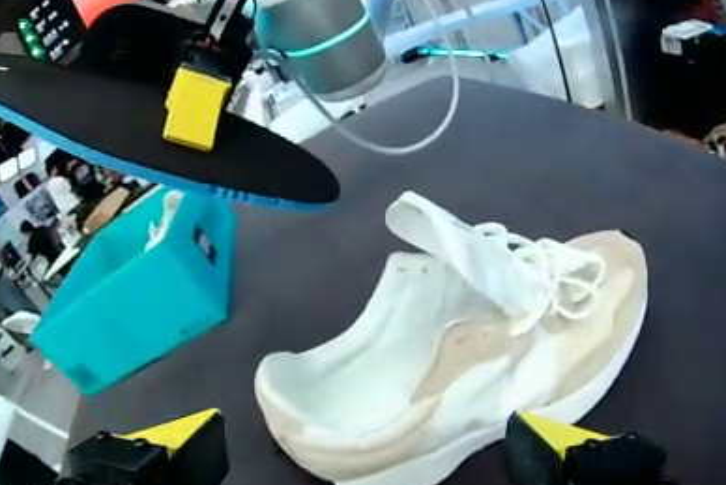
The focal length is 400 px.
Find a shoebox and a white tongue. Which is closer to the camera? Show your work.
Shoebox: pixel (131, 300), depth: about 44.0 cm
White tongue: pixel (485, 263), depth: about 17.6 cm
Depths: 17.6 < 44.0
Answer: white tongue
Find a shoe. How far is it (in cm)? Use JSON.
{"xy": [493, 324], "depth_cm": 19.0}
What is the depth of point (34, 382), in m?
2.65
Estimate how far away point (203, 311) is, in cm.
47.9
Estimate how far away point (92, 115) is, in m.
0.12
